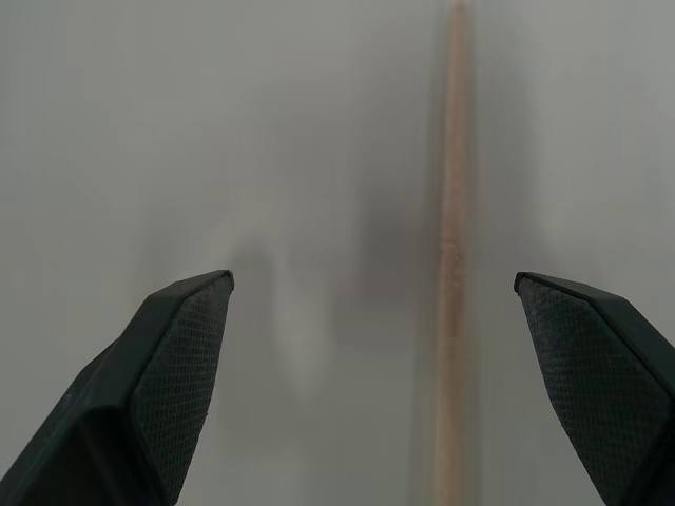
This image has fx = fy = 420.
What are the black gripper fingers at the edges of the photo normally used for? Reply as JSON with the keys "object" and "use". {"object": "gripper fingers", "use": "grasping and holding things"}
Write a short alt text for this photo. Thin brown stick on a grey surface
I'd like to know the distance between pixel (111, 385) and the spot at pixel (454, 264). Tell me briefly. I'd say 9 centimeters.
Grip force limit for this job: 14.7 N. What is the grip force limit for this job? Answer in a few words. 14.7 N
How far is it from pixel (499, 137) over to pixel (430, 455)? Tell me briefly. About 9 centimeters apart.
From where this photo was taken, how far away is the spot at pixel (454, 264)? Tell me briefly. 12 centimeters.
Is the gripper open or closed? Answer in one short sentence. The gripper is open.
